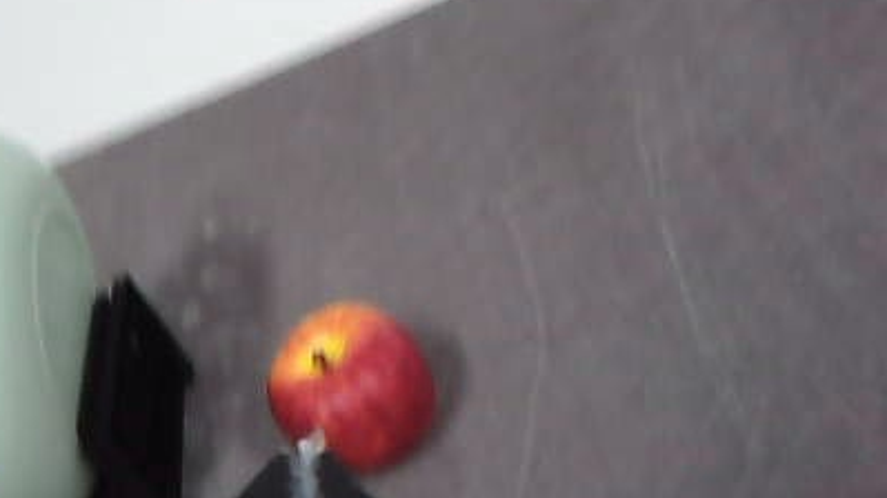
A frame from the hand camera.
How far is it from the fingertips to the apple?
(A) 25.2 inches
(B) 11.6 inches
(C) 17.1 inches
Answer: (B) 11.6 inches
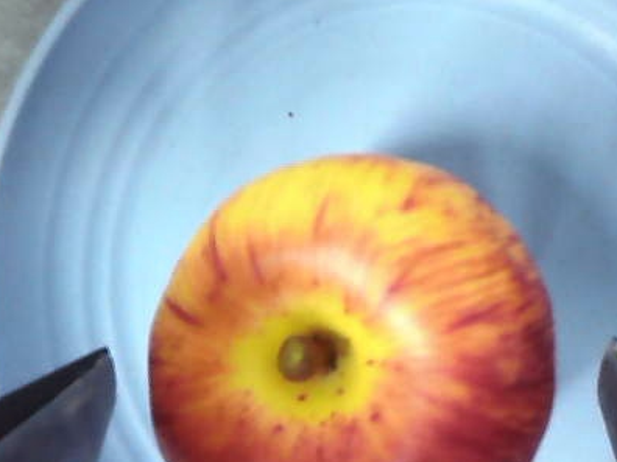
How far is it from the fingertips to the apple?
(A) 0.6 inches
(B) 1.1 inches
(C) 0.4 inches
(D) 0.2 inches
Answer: (B) 1.1 inches
